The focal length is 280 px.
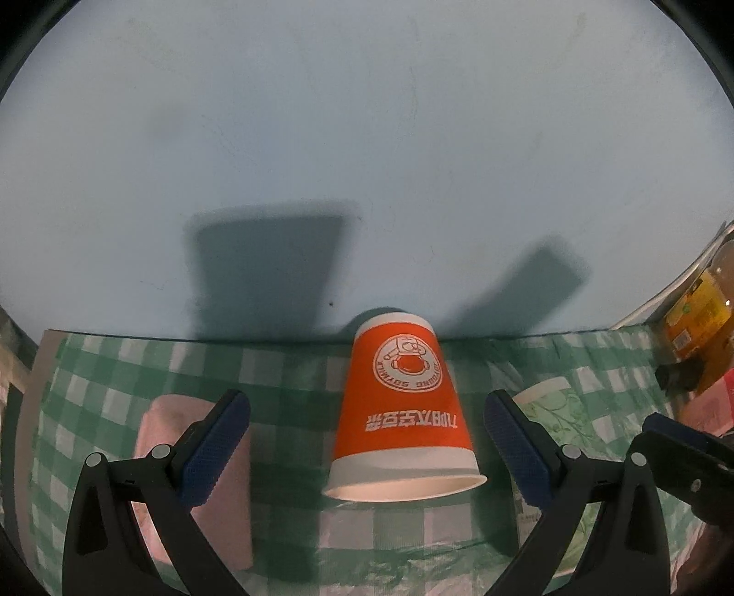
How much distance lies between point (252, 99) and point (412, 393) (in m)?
0.158

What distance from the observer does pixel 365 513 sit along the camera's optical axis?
15.4 centimetres

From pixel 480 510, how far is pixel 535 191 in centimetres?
21.6

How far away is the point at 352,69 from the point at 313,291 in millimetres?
138

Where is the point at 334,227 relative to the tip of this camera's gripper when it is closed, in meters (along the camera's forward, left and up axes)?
(0.017, 0.016, 0.078)

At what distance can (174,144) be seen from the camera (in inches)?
3.73

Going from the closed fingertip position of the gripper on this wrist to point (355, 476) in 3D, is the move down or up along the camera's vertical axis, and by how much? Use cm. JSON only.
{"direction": "down", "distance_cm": 4.0}

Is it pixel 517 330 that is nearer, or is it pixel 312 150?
pixel 312 150

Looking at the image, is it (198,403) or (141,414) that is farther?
(141,414)

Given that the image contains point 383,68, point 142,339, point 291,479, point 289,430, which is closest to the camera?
point 383,68

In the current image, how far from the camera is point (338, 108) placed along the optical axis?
0.315 ft

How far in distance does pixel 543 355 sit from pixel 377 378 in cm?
19.5

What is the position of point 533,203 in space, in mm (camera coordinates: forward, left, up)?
(136, -99, 62)

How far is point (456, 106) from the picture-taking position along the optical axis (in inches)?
3.75

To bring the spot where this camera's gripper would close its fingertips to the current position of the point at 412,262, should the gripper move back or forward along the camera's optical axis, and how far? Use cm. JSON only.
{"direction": "forward", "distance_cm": 4.2}

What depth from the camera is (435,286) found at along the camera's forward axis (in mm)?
191

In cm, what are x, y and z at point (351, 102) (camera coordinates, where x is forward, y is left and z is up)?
(9.4, 0.6, 8.5)

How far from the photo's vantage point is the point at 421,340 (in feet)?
0.566

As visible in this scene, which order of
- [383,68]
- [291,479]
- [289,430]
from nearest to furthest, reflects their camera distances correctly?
[383,68], [291,479], [289,430]

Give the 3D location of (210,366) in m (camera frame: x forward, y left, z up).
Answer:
(0.208, 0.130, -0.049)

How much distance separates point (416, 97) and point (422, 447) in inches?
5.97

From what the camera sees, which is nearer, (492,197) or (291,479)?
(492,197)

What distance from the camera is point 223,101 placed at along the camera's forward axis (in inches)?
3.34

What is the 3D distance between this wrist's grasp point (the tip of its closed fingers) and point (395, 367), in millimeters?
28

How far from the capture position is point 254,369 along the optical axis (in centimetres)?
21.2

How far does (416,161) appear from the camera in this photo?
118 mm

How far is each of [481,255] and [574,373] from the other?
7.27 inches
